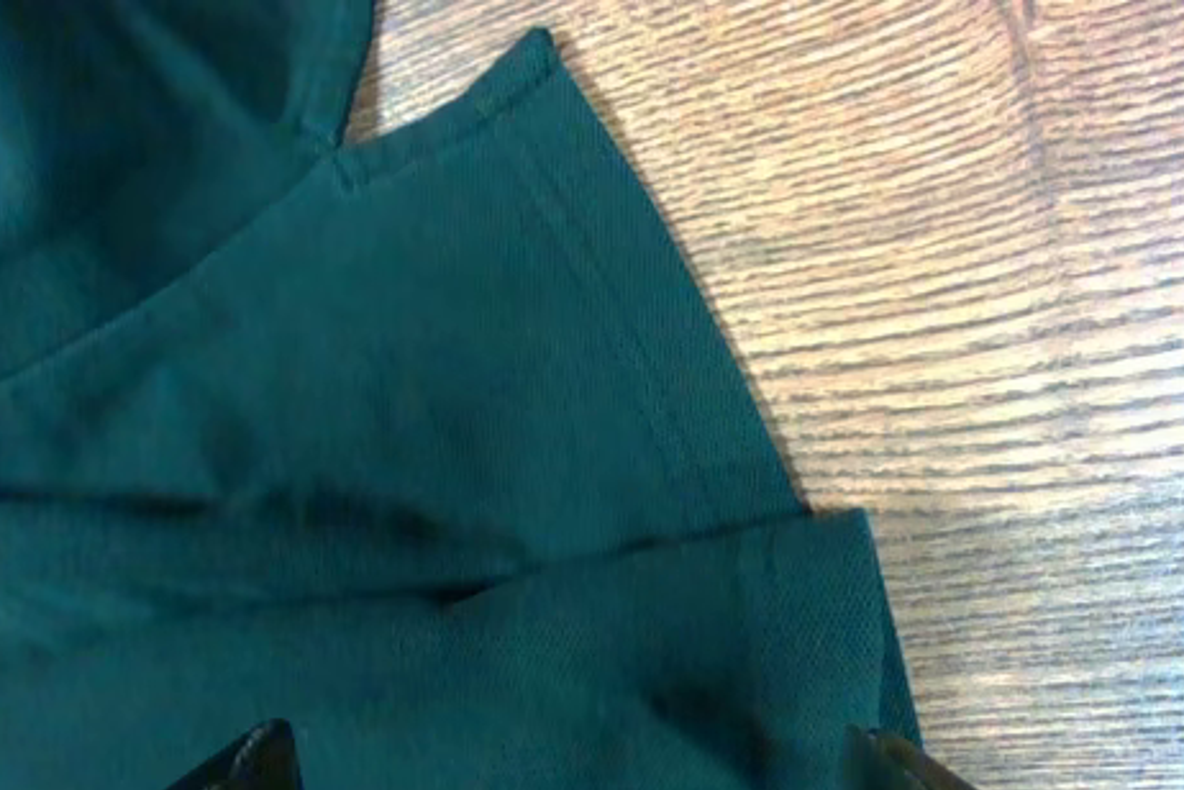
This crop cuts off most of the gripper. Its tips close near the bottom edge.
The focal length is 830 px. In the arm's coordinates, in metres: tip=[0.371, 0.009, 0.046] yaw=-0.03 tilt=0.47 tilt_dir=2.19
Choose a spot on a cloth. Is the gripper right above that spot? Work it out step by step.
Cloth: pixel (275, 439)
Going straight down, the gripper lands at: (680, 641)
Gap right in the picture ≈ -0.086 m
Gap up in the picture ≈ 0.034 m
Picture right, in the arm's axes = (cos(yaw), sin(yaw)) = (cos(-0.03), sin(-0.03)) = (1.000, -0.030)
Picture up, in the arm's axes = (-sin(yaw), cos(yaw)) = (0.030, 1.000)
Move = gap right × picture right + gap up × picture up = -0.086 × (1.000, -0.030) + 0.034 × (0.030, 1.000) = (-0.085, 0.037) m
Goal = tip + move = (0.371, 0.009) + (-0.085, 0.037) = (0.286, 0.046) m
Length of the move = √((-0.085)² + 0.037²) = 0.093 m
Lined up (within 0.02 m)? 0.093 ≥ 0.02, so no
